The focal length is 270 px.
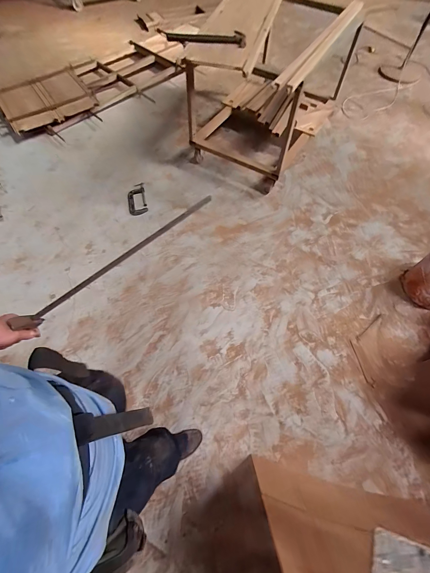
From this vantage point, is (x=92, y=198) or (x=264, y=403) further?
(x=92, y=198)

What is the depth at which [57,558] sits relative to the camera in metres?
0.24

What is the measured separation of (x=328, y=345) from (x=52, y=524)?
4.577ft

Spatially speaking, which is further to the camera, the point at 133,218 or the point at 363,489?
the point at 133,218

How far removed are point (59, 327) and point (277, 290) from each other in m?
1.19

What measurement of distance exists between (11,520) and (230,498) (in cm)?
112.9

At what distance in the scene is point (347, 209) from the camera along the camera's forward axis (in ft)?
6.25

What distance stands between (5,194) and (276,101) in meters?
1.88

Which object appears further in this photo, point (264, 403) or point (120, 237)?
point (120, 237)

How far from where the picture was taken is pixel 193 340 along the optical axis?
139.6cm

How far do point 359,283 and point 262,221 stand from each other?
0.72 metres

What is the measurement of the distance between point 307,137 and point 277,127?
25.3cm

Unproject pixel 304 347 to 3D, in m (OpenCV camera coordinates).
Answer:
(0.470, 0.324, 1.422)

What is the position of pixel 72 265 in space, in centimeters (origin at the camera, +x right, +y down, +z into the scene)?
(-83.8, -12.4, 159.3)

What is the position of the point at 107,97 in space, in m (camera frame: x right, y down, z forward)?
(-0.839, -1.481, 2.115)

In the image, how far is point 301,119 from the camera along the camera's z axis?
1.94 metres

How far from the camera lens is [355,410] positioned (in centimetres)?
126.6

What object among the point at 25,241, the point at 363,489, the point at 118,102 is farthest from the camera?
the point at 118,102

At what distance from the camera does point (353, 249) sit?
5.724 feet

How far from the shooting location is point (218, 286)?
1.56 meters

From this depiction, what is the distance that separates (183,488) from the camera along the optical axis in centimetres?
110.4

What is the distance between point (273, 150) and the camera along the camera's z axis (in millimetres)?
2116

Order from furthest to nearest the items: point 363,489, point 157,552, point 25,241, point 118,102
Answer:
point 118,102, point 25,241, point 363,489, point 157,552
